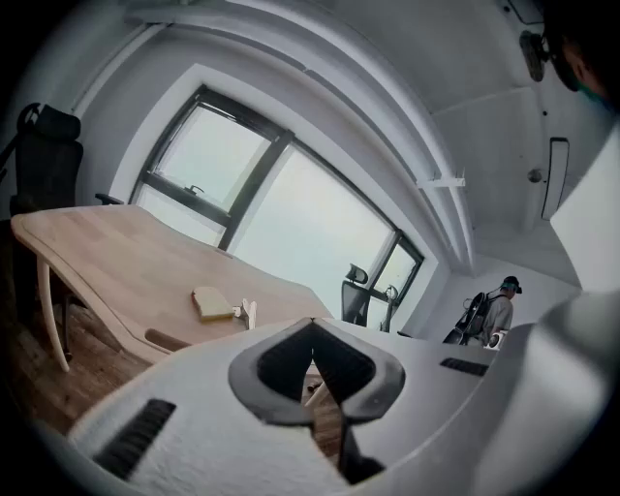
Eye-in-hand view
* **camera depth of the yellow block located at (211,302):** 36.9cm.
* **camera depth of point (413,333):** 215.3cm.
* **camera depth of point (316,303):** 86.5cm.
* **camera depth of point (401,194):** 124.6cm.
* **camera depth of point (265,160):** 102.4cm.
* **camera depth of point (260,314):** 48.5cm.
